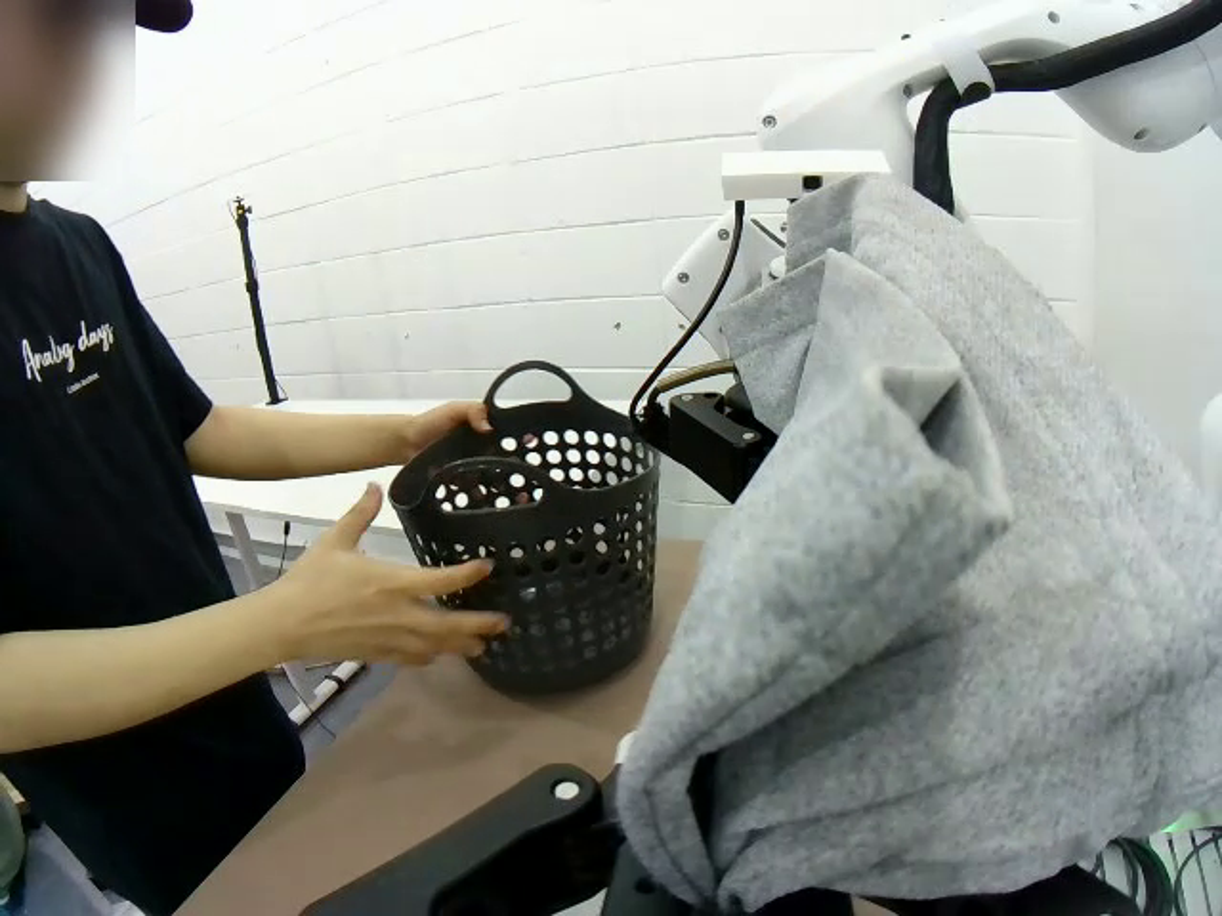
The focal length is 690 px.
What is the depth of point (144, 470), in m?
0.483
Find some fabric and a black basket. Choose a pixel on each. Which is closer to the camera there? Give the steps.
Fabric: pixel (107, 544), depth: about 42.9 cm
Black basket: pixel (478, 487), depth: about 69.1 cm
Depths: 42.9 < 69.1
Closer: fabric
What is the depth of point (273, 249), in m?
2.063
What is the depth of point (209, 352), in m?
2.338
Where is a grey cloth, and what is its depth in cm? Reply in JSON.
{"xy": [884, 563], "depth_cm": 7.2}
